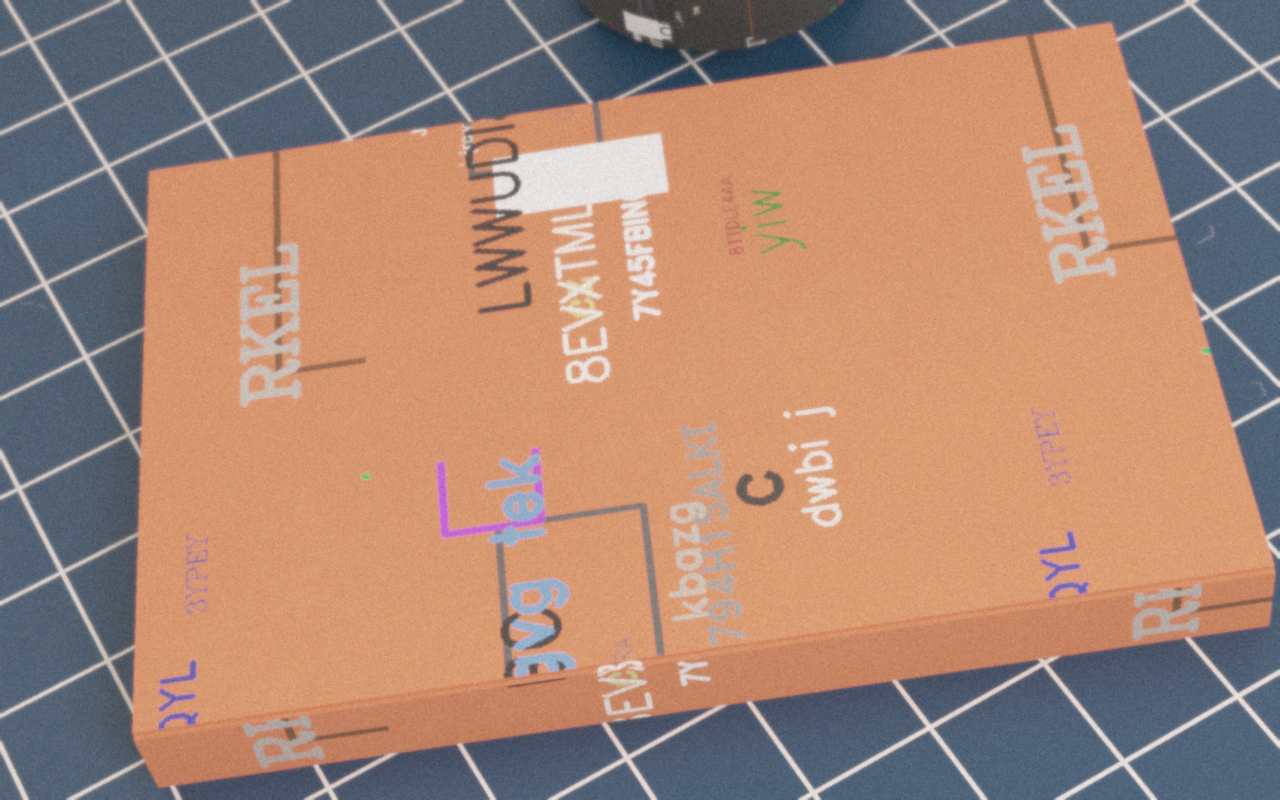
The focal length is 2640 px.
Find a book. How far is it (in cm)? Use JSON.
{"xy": [673, 410], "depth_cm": 52.8}
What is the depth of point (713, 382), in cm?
53.1
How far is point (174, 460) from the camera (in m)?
0.535
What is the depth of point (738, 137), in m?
0.572
